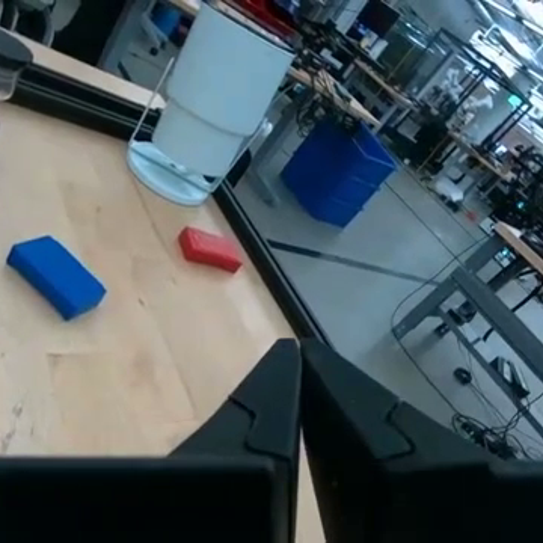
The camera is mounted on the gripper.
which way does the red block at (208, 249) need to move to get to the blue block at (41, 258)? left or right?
left
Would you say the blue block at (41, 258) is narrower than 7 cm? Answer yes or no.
yes
